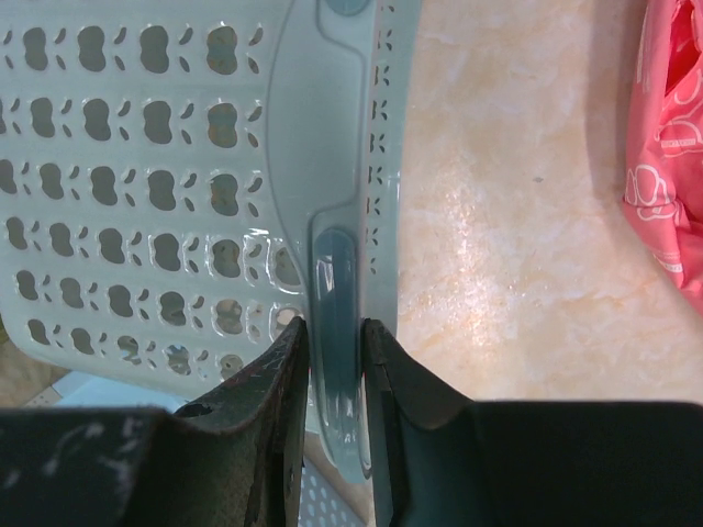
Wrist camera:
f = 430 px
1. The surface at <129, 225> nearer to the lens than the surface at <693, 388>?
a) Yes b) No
a
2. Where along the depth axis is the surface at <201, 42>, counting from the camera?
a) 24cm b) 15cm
b
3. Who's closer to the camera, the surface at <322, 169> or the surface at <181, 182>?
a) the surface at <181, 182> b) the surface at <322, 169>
b
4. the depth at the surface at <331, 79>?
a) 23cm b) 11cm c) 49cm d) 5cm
b
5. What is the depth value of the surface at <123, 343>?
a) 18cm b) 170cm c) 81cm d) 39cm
a
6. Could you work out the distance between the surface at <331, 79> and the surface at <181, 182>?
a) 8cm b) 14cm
a
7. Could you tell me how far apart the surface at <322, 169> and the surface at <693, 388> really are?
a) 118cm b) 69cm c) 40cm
c
